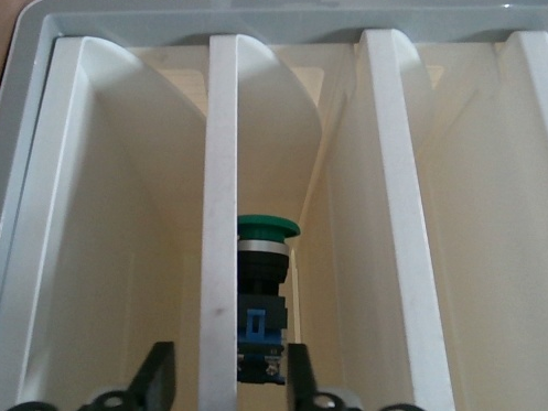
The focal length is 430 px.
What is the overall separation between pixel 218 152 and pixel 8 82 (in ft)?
0.289

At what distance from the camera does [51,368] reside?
15.3cm

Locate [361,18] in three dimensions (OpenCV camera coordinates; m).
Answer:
(0.038, -0.082, 0.189)

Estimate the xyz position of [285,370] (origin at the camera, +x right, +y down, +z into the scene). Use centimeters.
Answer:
(0.5, 7.4, 19.0)

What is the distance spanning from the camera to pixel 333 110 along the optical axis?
0.779ft

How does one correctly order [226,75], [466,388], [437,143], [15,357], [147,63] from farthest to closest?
1. [437,143]
2. [466,388]
3. [147,63]
4. [226,75]
5. [15,357]

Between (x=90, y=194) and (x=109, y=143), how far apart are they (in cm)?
3.9

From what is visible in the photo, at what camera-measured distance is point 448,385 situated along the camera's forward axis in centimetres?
13.2

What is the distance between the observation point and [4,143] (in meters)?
0.153

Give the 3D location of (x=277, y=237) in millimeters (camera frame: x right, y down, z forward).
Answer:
(1, 16, 209)

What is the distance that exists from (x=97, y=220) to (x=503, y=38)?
210 mm

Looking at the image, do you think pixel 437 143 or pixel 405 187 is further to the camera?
pixel 437 143

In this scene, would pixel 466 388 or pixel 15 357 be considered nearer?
pixel 15 357

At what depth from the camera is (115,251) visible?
23.1 cm

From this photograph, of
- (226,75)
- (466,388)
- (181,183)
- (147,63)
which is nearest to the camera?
(226,75)

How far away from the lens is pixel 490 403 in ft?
0.678

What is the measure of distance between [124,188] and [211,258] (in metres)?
0.128

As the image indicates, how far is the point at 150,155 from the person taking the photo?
0.880 ft

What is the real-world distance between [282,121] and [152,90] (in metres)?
0.073

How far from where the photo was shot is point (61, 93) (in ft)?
0.565

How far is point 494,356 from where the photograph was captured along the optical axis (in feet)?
0.672

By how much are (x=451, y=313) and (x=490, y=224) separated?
64mm

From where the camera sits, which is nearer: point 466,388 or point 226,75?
point 226,75
